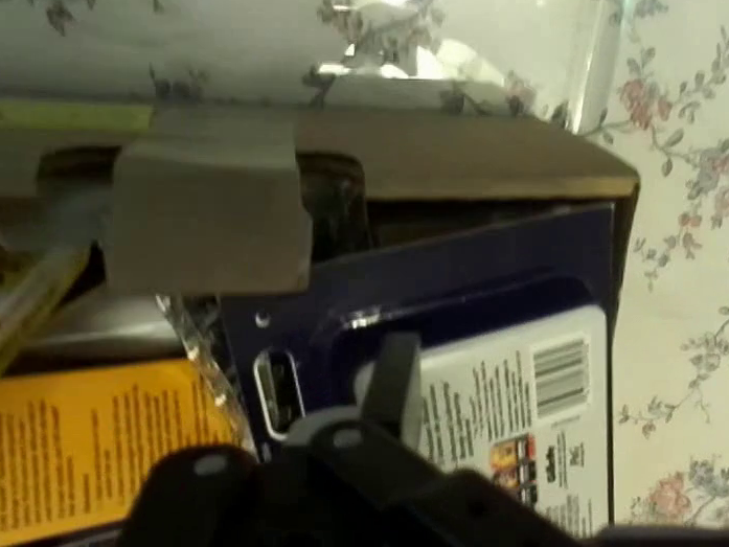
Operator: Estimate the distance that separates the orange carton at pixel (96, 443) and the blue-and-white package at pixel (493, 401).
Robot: Approximately 119 millimeters.
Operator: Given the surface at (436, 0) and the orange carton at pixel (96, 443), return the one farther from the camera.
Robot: The surface at (436, 0), it's more distant.
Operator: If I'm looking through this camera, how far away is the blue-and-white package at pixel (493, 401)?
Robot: Somewhere near 239 millimeters.
